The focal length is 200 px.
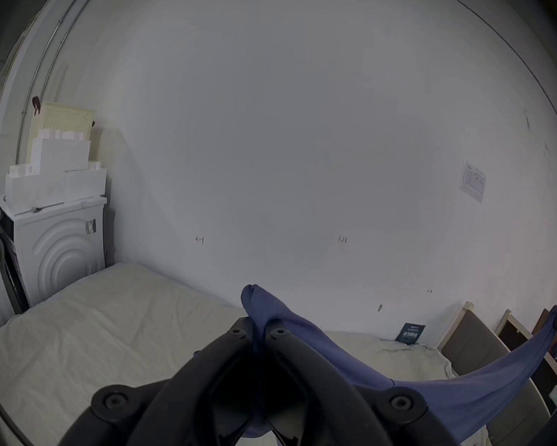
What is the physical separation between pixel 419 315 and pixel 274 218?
39.69 inches

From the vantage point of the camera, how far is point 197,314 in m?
0.783

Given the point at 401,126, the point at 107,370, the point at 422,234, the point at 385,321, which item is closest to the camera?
the point at 107,370

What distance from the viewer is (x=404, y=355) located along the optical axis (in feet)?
2.637

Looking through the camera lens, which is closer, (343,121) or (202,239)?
(343,121)

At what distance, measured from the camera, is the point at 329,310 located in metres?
0.953

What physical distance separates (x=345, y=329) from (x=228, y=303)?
649mm

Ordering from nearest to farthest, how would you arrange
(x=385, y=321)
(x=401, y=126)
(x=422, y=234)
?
(x=401, y=126)
(x=422, y=234)
(x=385, y=321)

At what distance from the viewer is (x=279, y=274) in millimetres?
938

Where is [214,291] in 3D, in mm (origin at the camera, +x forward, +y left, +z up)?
(983, 329, -357)

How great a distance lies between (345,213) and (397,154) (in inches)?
14.47

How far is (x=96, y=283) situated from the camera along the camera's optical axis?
65.5 centimetres

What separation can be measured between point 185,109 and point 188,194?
427 millimetres

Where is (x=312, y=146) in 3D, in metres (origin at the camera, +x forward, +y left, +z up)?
(0.816, -0.147, 0.321)

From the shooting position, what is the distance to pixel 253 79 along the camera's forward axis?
2.514 feet

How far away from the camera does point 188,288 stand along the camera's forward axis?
94.7cm

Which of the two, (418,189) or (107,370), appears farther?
(418,189)

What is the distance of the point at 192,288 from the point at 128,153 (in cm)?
84.6

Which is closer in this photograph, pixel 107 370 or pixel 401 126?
pixel 107 370

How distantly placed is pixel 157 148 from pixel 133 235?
20.56 inches

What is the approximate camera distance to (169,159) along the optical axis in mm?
873

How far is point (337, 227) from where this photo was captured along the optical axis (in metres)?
0.876

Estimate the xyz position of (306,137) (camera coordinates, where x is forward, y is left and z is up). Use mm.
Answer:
(809, -122, 362)
